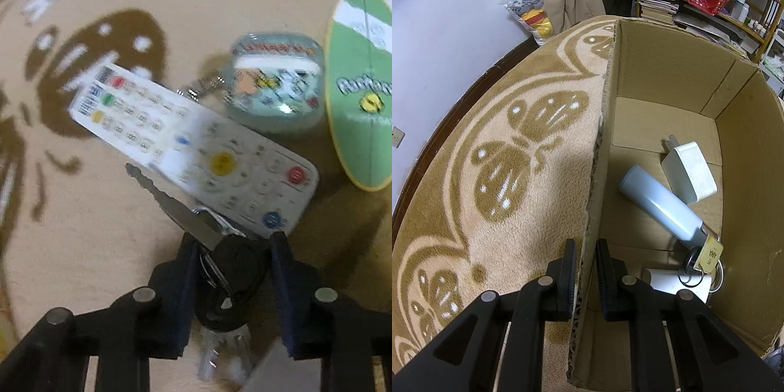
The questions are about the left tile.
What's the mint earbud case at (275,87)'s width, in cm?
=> 5.1 centimeters.
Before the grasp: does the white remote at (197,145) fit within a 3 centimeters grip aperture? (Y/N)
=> N.
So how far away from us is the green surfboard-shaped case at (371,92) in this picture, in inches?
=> 5.8 inches.
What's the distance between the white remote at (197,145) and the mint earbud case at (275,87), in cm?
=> 4.8 centimeters.
